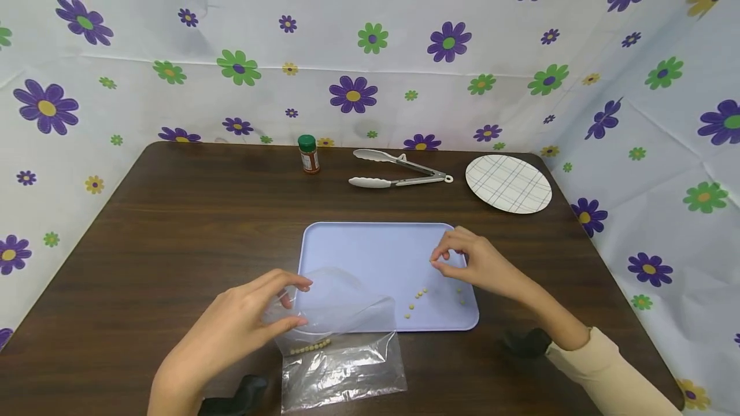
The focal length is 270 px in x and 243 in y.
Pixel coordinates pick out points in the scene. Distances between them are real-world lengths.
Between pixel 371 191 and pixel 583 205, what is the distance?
1.575ft

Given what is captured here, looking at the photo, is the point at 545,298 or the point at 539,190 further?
the point at 539,190

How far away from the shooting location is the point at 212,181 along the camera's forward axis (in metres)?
0.60

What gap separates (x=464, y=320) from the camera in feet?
1.43

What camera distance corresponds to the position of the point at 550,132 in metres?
0.67

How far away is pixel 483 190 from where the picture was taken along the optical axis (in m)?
0.63

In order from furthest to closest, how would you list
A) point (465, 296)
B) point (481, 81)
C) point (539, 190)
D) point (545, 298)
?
1. point (539, 190)
2. point (481, 81)
3. point (465, 296)
4. point (545, 298)

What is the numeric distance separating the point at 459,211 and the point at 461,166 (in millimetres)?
152

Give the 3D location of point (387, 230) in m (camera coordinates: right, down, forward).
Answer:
(0.033, 0.046, 0.512)

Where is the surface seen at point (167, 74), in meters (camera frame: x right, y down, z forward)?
(-0.375, -0.274, 0.495)

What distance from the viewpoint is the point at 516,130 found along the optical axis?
660 millimetres

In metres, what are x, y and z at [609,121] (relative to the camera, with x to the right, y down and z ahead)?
(0.476, -0.192, 0.536)

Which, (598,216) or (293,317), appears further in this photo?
(598,216)

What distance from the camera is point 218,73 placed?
516 mm

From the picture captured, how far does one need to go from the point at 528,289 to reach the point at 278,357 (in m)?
0.36

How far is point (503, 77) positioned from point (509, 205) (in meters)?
0.29

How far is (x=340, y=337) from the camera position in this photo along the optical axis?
424 mm

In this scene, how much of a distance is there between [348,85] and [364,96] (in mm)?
41

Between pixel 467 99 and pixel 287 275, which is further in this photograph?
pixel 467 99

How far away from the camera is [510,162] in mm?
690

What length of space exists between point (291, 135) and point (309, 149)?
0.11 meters

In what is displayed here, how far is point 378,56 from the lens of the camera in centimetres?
47.8

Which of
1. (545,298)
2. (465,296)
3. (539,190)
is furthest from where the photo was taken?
(539,190)
